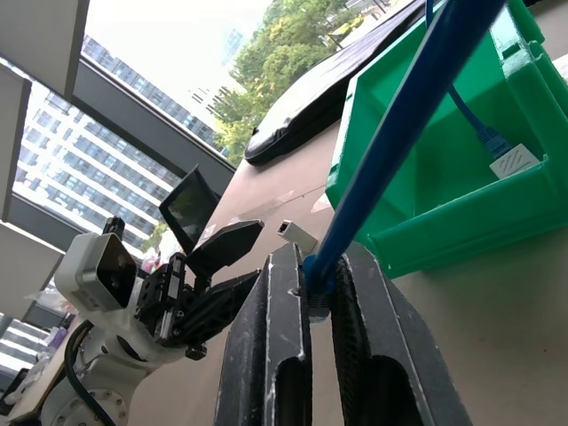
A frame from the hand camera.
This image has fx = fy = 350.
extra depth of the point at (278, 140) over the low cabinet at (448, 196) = Not in view
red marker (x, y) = Red marker not found
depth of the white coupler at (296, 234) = 33 centimetres
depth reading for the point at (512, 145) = 22 centimetres
